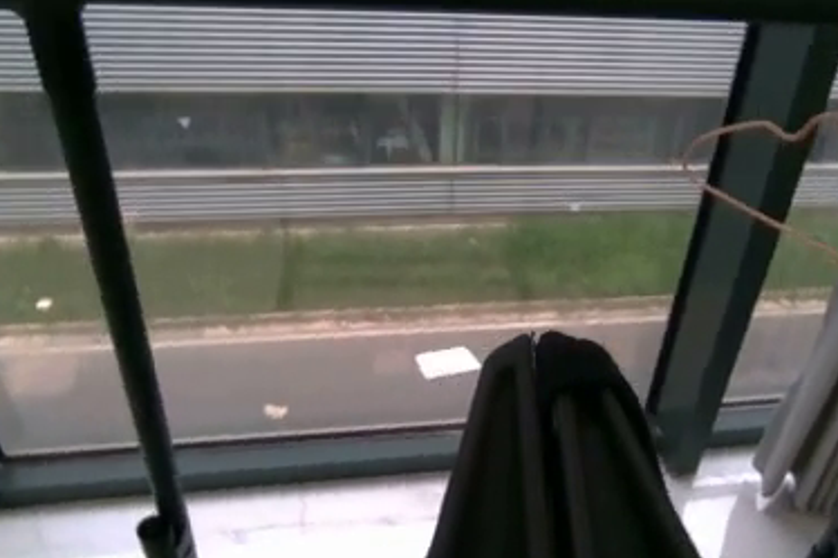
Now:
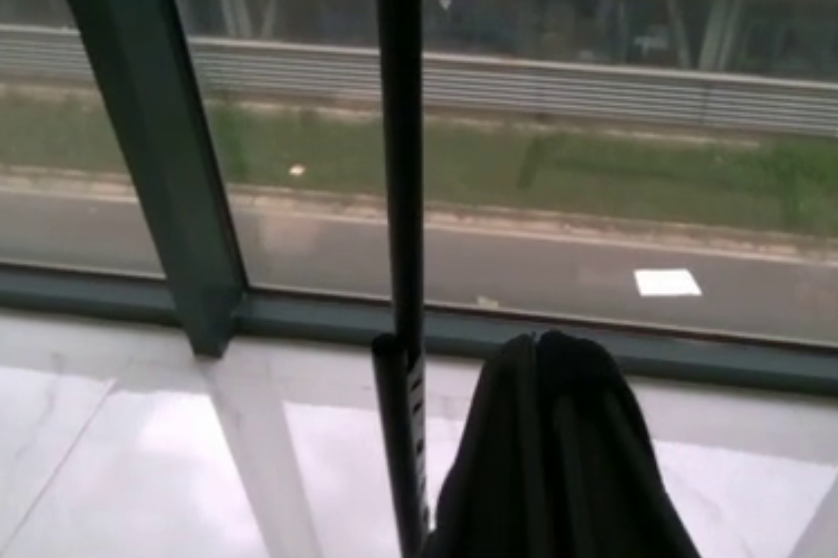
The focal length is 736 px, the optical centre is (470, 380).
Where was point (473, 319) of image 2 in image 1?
[256, 447]
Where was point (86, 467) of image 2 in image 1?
out of view
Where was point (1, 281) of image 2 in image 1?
out of view
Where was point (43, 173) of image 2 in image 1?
out of view
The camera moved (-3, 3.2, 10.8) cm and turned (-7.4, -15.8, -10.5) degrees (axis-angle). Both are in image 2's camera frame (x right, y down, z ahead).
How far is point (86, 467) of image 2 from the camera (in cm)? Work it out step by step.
Same point in image 1: out of view, so can't triangulate
Estimated depth ≈ 132.5 cm
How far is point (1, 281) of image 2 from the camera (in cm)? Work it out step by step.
Same point in image 1: out of view, so can't triangulate
Estimated depth ≈ 158.7 cm
